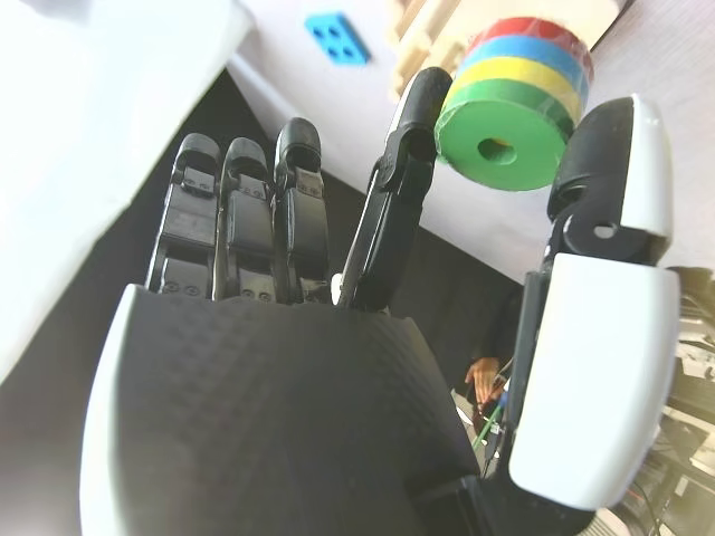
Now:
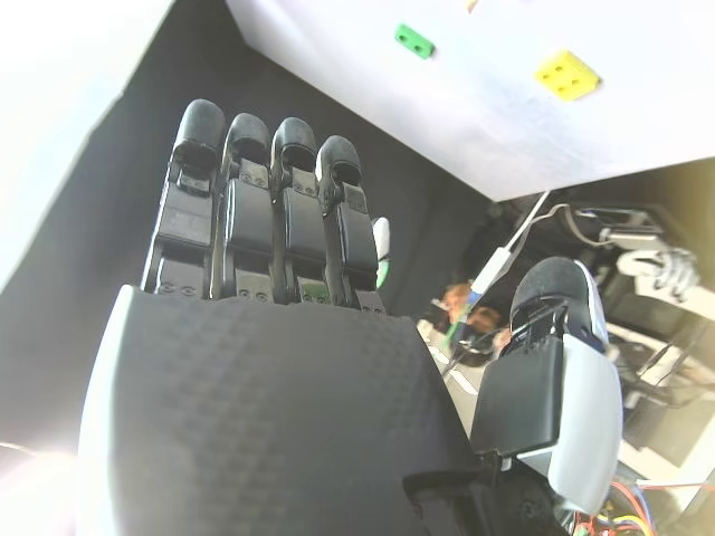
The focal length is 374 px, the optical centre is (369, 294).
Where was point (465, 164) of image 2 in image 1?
[491, 252]
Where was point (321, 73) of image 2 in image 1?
[342, 162]
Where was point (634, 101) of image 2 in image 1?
[695, 218]
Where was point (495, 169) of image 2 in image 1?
[525, 259]
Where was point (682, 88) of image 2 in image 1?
out of view
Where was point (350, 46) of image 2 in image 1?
[369, 142]
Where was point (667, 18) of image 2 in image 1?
out of view
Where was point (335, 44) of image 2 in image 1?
[355, 140]
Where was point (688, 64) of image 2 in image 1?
out of view
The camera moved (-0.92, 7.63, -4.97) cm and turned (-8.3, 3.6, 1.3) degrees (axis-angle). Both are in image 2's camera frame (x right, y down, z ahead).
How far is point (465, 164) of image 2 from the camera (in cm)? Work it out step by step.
In image 1: (491, 252)
Lens distortion: small
Corrected for the turn = (491, 252) rotated by (8.3, -3.6, -1.3) degrees = (467, 195)
Parallax in y = 195 - 164 = 31 px
Pixels from centre = 195 - 294 = -99 px
Depth = (focal length * move down - pixels from centre * move ahead) / parallax = (374 * 7.63 - (-99) * (-4.97)) / 31 = (2853.62 - 492.03) / 31 = 2361.59 / 31 = 76.2 cm
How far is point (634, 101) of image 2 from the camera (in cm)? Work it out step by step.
In image 1: (695, 218)
Lens distortion: too large to triangulate
Depth by eye ≈ 35.2 cm
